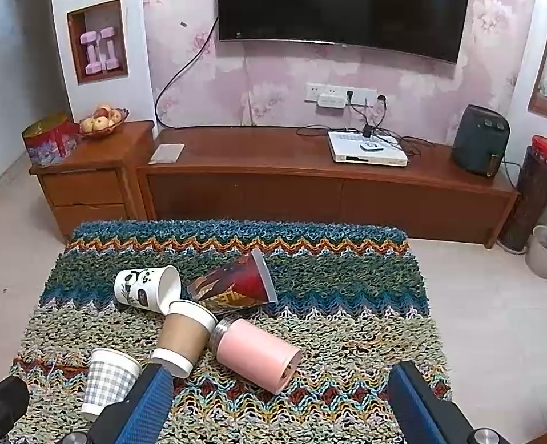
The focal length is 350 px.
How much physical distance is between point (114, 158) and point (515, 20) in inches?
75.83

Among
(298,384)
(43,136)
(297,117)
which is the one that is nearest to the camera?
(298,384)

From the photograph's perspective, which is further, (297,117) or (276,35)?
(297,117)

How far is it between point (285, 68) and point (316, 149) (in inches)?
16.27

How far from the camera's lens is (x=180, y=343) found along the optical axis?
395 millimetres

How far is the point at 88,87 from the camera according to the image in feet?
4.745

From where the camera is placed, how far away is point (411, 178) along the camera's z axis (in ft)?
4.594

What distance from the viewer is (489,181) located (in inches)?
56.60

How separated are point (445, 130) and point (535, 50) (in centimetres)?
69.5

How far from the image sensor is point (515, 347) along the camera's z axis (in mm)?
1137

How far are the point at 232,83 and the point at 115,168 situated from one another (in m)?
0.670

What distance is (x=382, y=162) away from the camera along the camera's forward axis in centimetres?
142.2

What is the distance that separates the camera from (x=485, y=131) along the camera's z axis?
133.8 centimetres

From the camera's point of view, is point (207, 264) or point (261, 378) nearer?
point (261, 378)

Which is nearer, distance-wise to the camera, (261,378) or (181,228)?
(261,378)

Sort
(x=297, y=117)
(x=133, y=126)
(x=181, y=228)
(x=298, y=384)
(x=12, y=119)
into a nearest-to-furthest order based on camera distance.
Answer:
(x=298, y=384), (x=181, y=228), (x=133, y=126), (x=297, y=117), (x=12, y=119)

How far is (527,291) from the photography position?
4.507 ft

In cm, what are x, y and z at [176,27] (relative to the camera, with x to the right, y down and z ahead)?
(-43.7, -89.9, 138.8)

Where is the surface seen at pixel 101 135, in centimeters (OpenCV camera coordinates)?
(-74.9, -40.1, 139.0)

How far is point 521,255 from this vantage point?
1.571 metres

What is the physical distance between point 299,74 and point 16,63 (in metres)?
2.125

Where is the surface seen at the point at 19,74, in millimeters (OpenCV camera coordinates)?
(-1898, -1202, 1983)

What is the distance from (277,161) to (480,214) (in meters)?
0.995
